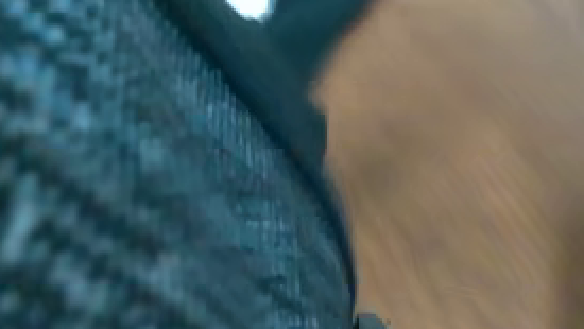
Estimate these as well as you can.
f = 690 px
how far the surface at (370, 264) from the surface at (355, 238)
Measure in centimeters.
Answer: 1.5cm
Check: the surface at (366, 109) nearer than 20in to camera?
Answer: yes
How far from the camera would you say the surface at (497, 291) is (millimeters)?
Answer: 299mm
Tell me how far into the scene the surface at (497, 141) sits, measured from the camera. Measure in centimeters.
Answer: 33.8cm
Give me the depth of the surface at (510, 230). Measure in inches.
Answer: 12.3in
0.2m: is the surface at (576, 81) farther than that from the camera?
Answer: yes
